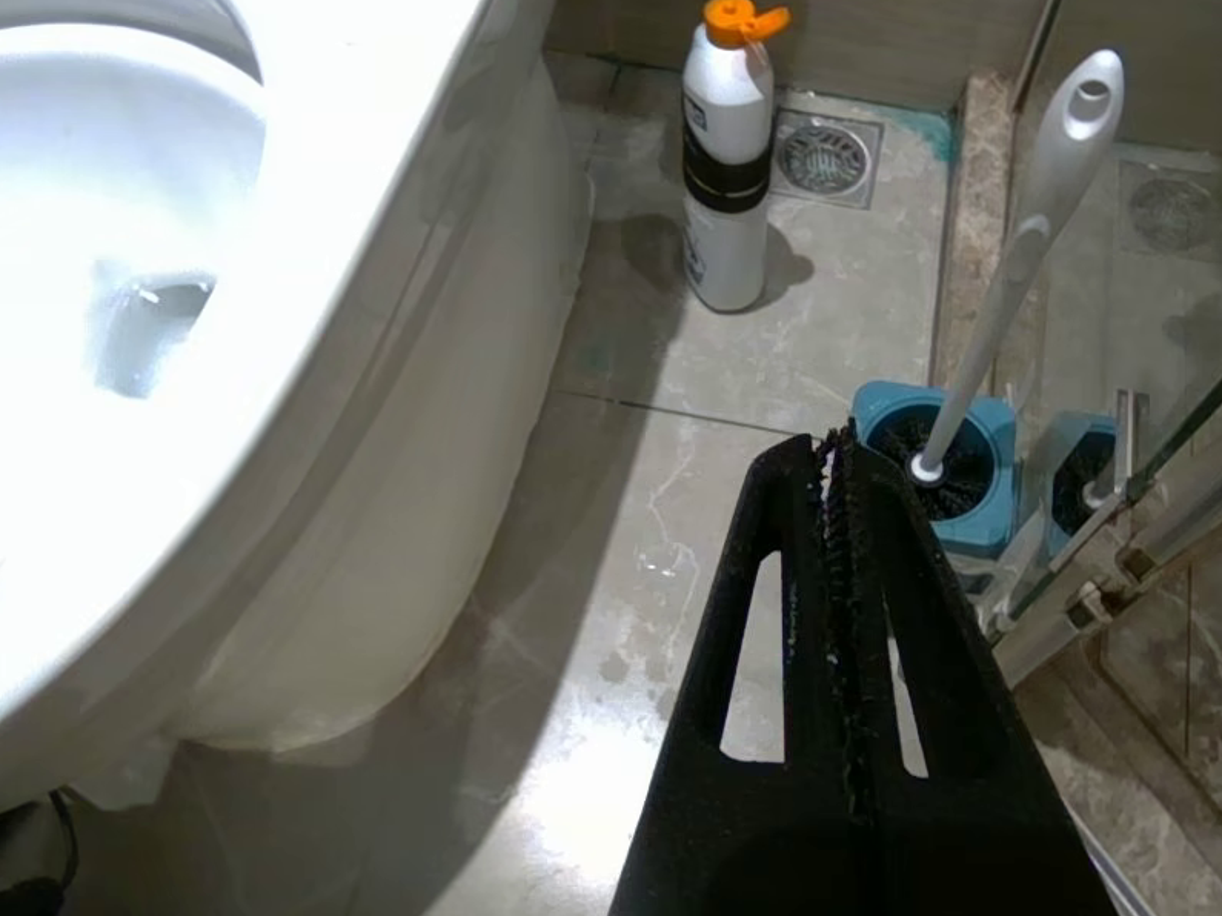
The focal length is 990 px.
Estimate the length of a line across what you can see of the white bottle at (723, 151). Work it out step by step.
Actual span ≈ 6.1 cm
Edge pixels: (684, 148), (771, 156)
Span in pixels = √((771 - 684)² + (156 - 148)²) = 87 px
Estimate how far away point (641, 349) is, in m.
0.826
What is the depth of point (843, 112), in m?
0.927
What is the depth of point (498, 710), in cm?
70.9
